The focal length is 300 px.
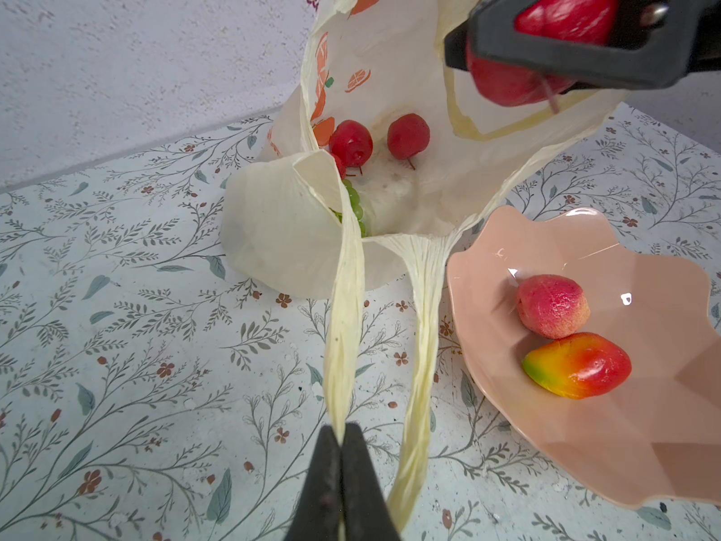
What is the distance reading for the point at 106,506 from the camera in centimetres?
22.4

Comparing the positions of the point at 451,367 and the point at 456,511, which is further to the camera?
the point at 451,367

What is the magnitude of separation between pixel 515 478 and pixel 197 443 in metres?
0.265

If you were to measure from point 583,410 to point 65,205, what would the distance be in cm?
61.1

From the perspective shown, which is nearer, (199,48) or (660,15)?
(660,15)

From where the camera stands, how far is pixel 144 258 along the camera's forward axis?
0.337m

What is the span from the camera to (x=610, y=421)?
27.0 cm

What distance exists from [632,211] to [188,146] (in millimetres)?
631

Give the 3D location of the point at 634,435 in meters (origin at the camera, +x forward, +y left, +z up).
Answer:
(0.259, -0.220, -0.124)

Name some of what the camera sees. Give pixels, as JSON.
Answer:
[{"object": "bag handle", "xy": [348, 327]}]

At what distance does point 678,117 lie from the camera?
0.574 m

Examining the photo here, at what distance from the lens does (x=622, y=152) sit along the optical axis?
49.7 cm

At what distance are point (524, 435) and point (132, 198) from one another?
1.589ft

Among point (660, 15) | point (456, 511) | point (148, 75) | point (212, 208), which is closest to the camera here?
point (660, 15)

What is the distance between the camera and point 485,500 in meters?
0.247

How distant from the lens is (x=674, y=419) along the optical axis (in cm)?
25.8

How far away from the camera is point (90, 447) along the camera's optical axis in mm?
242

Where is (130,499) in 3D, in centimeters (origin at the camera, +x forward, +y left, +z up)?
(22.7, 17.9, -16.7)
